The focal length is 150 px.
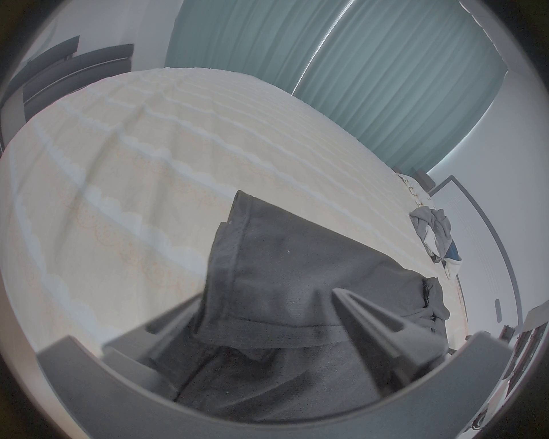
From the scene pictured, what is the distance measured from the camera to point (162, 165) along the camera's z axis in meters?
0.125

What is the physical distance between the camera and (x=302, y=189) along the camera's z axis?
0.676ft

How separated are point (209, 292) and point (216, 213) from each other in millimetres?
67

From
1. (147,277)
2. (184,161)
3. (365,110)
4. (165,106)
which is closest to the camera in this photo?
(147,277)

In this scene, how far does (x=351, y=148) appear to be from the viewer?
1.922 feet

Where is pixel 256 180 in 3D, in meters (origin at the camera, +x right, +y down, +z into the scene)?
(-0.021, -0.048, 0.174)

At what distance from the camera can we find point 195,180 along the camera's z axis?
0.444 ft

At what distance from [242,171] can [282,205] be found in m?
0.064

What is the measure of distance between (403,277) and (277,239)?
24.8cm

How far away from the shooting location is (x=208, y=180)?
14.2 cm

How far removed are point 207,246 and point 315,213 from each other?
0.137 metres

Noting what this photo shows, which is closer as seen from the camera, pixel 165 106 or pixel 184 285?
pixel 184 285

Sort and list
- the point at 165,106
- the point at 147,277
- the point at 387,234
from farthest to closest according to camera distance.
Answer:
the point at 387,234, the point at 165,106, the point at 147,277

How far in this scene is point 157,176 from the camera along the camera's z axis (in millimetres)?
117

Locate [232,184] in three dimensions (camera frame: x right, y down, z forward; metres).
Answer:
(-0.044, -0.038, 0.154)

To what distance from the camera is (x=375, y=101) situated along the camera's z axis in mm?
883

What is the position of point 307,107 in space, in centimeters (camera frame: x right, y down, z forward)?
(20.0, -67.1, 74.4)

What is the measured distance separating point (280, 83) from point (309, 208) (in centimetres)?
148.2

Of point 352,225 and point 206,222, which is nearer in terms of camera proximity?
point 206,222

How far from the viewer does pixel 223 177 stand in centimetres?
15.4

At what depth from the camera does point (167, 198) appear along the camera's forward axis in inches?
4.39

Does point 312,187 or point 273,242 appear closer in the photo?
point 273,242

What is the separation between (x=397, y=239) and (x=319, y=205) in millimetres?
256
